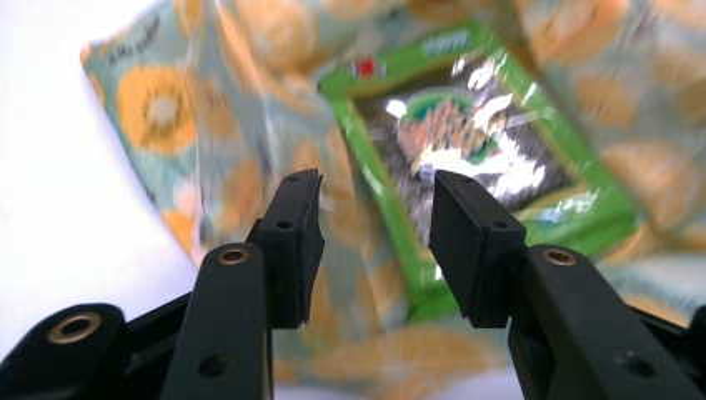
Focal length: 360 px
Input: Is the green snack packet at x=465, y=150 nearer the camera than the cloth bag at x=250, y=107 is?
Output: no
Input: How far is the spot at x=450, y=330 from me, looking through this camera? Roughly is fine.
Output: 14 cm
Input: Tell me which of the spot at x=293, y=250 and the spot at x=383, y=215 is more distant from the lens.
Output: the spot at x=383, y=215
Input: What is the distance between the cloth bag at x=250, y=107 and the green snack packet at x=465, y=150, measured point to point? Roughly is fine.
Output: 10 cm
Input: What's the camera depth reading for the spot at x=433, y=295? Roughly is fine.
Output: 14 cm
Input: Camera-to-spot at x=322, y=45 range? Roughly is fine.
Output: 17 cm
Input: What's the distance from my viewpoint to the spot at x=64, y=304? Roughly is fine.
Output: 16 cm
